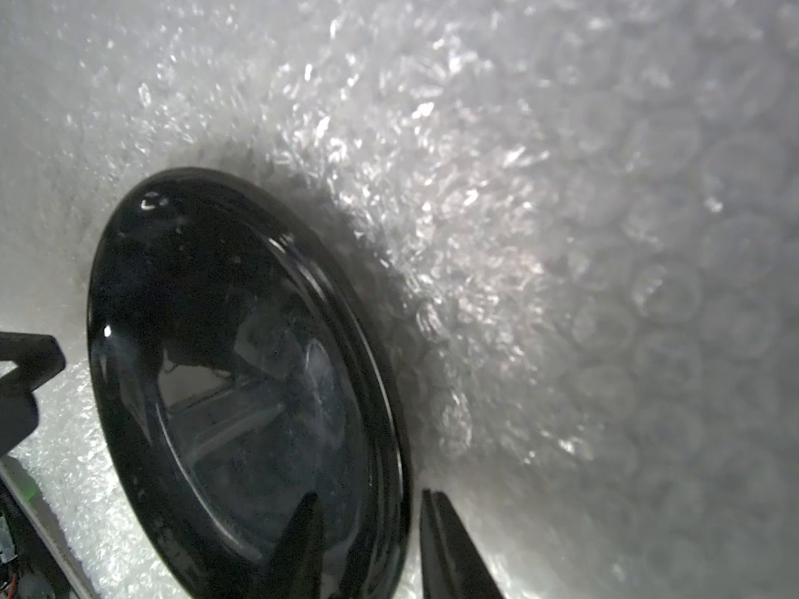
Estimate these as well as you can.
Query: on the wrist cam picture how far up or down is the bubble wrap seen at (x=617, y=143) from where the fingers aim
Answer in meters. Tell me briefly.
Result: It's 0.075 m up.
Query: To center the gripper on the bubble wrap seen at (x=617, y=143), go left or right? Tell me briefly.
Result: From what I can see, right.
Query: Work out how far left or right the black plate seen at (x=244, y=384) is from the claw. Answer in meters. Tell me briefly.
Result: My estimate is 0.051 m to the left.
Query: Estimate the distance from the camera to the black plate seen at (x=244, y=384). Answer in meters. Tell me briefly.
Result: Maybe 0.140 m.
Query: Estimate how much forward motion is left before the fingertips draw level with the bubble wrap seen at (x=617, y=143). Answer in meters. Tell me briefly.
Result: Approximately 0.018 m.
